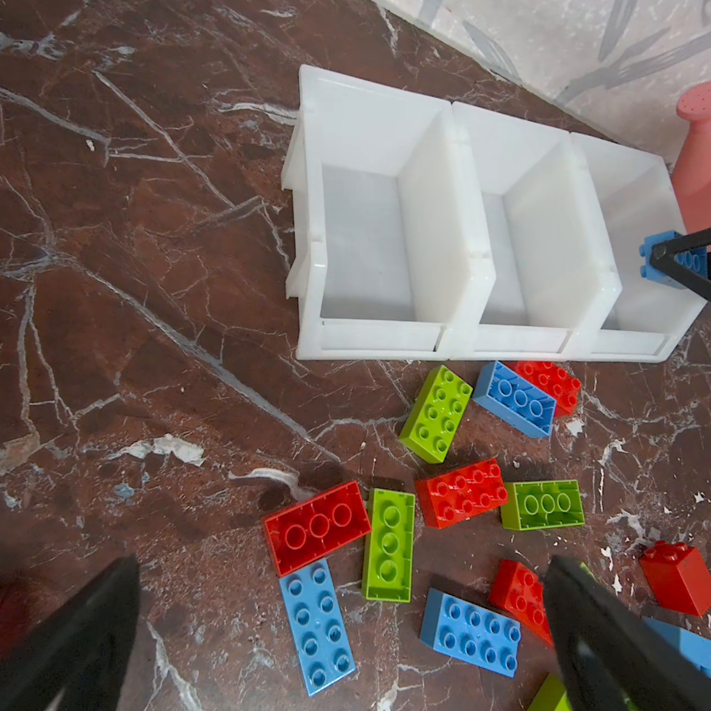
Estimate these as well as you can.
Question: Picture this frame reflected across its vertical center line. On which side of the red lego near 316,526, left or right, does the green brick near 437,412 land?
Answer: left

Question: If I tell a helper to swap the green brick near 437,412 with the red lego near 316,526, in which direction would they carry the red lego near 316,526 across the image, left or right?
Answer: right

